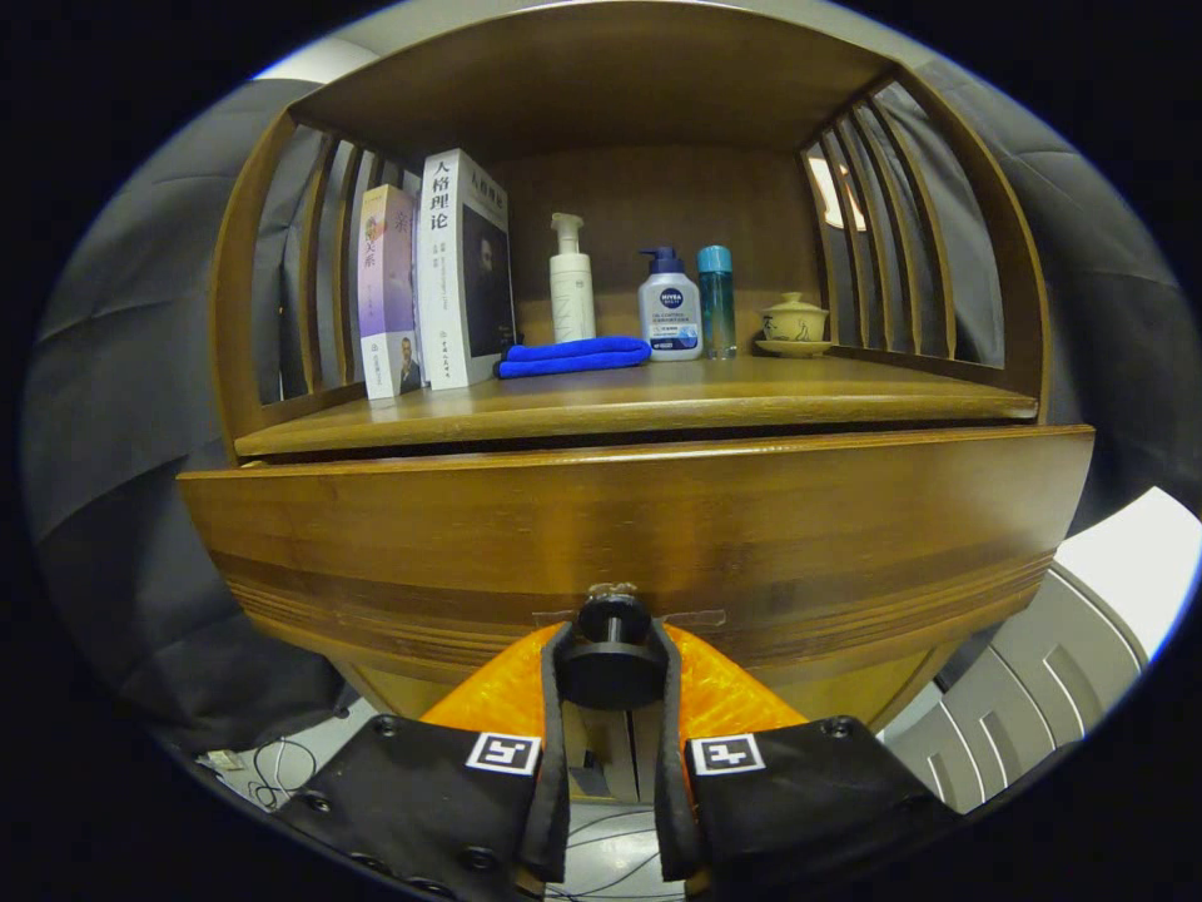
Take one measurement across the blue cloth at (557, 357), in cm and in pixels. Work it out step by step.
Physical size ≈ 13.5 cm
Opposite edges: (497, 363), (649, 348)
Apparent size = √((649 − 497)² + (363 − 348)²) = 153 px
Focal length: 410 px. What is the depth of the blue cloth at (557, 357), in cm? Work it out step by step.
Distance = focal length × physical size / apparent size = 410 × 13.5 / 153 = 36.2 cm
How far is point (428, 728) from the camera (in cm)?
6.4
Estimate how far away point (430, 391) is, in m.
0.302
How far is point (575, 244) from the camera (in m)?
0.368
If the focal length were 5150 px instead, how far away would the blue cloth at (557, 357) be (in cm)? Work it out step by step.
Distance = focal length × physical size / apparent size = 5150 × 13.5 / 153 = 454.4 cm
